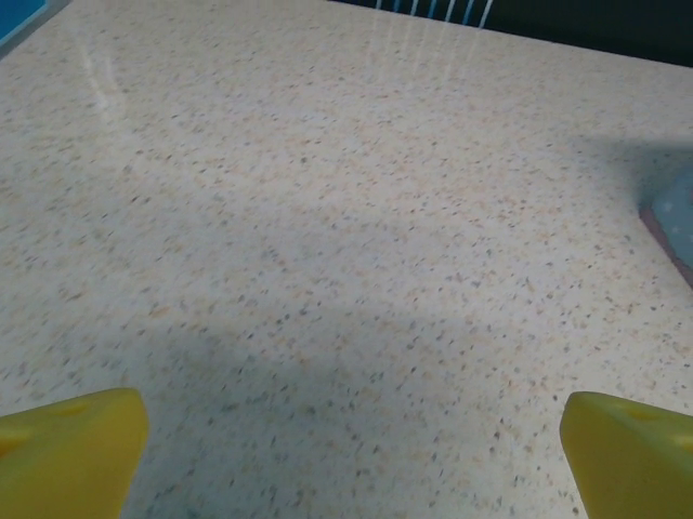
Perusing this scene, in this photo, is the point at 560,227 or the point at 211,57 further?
the point at 211,57

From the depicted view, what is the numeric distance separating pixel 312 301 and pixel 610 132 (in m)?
0.293

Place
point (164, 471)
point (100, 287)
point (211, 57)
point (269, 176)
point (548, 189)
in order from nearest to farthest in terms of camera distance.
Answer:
point (164, 471) < point (100, 287) < point (269, 176) < point (548, 189) < point (211, 57)

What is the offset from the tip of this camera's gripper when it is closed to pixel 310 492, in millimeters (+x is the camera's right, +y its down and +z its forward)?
(-15, 54, 64)

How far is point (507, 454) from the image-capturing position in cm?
17.5

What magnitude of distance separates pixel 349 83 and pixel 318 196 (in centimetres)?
12.9

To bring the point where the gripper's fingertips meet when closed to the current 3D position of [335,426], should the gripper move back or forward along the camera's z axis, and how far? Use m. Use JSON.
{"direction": "forward", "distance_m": 0.080}

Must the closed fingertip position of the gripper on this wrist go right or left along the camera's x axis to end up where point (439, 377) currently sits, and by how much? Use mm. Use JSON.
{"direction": "right", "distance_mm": 41}

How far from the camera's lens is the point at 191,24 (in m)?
0.357

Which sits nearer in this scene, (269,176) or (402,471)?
(402,471)

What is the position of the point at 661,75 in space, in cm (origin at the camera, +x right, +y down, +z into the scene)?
(31.4, -18.4, 41.6)

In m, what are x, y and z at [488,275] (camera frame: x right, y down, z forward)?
(0.078, 0.009, 0.232)

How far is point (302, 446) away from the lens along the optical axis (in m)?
0.167

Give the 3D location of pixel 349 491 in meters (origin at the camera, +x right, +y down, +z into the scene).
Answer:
(0.001, 0.089, 0.159)

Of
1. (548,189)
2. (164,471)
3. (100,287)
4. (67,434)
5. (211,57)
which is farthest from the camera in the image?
(211,57)

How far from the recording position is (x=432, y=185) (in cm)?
27.0

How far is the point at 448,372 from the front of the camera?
0.637 feet

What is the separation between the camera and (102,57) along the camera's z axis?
12.22 inches

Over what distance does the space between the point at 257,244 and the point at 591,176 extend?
24.1cm

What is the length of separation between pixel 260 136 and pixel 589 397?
0.246 meters

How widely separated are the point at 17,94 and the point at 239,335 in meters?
0.234

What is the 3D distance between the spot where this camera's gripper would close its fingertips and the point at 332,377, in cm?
9.5

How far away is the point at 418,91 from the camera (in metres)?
0.337

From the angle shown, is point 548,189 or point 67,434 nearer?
point 67,434

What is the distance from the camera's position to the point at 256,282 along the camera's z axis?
210mm

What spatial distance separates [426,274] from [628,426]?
15.6 cm

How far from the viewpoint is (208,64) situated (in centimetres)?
32.3
